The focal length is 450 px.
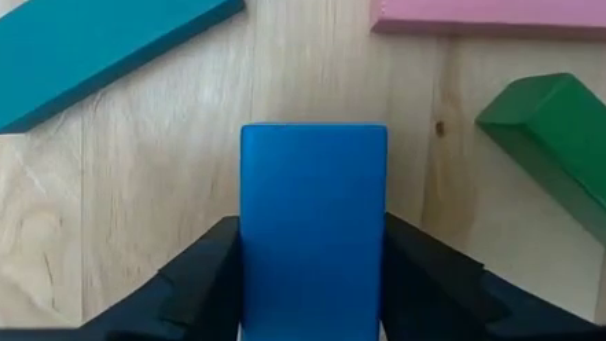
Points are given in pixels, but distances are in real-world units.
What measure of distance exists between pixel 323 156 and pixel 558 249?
7.4 centimetres

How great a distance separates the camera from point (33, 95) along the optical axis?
0.101m

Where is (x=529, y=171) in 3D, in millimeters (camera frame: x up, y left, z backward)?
(0, -56, -116)

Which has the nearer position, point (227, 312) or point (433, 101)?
point (227, 312)

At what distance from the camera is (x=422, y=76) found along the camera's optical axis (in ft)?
0.380

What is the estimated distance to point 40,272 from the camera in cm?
12.1

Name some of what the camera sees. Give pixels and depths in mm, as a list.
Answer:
- blue block (312, 255): 92 mm
- teal bar (96, 18): 100 mm
- green bar (598, 180): 97 mm

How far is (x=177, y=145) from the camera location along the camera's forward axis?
0.117 metres

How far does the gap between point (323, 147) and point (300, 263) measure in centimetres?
2.4

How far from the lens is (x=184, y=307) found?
6.2 centimetres

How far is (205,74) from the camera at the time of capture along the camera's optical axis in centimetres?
11.5

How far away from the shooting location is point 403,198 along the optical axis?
120 millimetres

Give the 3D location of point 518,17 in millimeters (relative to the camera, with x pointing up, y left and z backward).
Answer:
(33, -46, -100)

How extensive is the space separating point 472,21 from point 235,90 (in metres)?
0.058

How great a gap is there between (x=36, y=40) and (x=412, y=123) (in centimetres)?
9.5

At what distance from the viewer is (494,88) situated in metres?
0.117

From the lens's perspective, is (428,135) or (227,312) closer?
(227,312)
